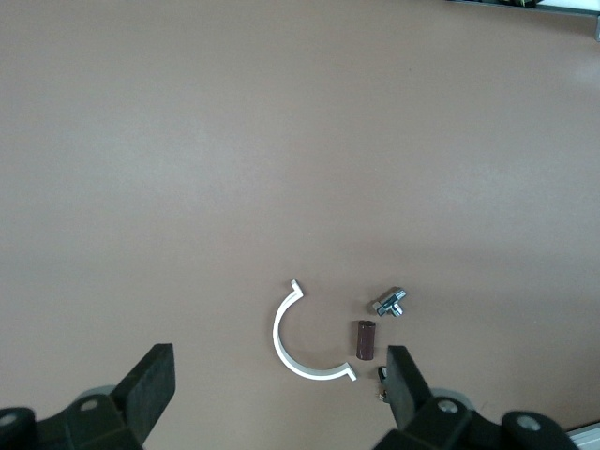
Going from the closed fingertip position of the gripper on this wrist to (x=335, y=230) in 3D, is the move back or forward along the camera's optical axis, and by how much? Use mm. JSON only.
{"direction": "forward", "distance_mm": 457}

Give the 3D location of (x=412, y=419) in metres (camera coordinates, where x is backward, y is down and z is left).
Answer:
(-0.104, 0.055, -0.032)

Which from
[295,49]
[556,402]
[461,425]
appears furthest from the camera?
[556,402]

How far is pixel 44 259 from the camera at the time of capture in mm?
618

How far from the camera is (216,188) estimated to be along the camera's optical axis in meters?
0.61

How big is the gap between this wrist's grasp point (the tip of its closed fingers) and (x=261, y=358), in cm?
50.5

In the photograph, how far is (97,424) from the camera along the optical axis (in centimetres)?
9.7

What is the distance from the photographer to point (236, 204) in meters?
0.62

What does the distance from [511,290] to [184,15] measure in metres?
0.72

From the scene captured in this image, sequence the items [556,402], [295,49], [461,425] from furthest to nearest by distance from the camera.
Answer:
[556,402] > [295,49] > [461,425]

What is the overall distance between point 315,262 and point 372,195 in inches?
5.93

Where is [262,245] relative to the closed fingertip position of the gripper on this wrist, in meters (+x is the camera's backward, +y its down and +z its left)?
(-0.457, -0.035, 0.058)

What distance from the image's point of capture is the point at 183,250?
62.1 centimetres

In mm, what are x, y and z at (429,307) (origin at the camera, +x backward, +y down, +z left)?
(-633, 138, -222)

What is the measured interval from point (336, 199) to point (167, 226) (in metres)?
0.29

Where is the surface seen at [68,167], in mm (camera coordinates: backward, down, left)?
(-607, -104, 394)

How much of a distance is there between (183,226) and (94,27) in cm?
35.5

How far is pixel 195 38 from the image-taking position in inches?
23.37

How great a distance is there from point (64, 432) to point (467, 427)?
4.34 inches

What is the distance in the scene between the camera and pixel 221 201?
2.017ft

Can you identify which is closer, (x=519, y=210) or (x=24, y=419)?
(x=24, y=419)

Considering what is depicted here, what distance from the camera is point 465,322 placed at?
25.05 inches

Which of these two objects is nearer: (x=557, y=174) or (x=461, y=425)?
(x=461, y=425)

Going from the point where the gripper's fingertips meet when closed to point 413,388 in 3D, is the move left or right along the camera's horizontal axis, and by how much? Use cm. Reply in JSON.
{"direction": "right", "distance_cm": 4.6}

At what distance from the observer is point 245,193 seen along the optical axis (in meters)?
0.61

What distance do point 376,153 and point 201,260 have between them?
349 mm
